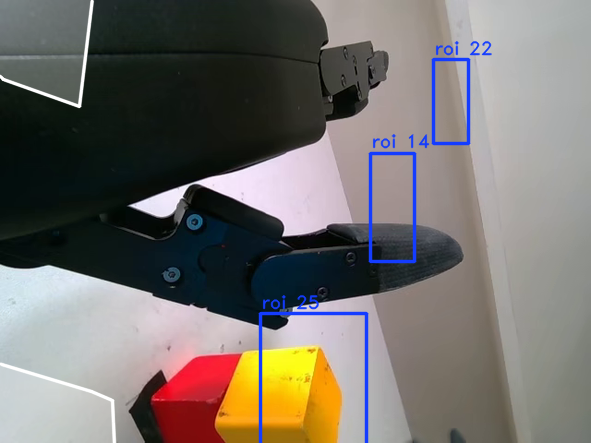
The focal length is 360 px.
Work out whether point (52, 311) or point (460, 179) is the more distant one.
point (460, 179)
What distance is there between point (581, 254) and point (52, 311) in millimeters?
519
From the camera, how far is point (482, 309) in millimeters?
487
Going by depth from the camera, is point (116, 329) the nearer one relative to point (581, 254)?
Yep
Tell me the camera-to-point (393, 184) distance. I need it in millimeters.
458
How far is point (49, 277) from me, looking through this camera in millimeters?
144
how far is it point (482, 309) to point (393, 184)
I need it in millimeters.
212
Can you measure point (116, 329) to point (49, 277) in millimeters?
39
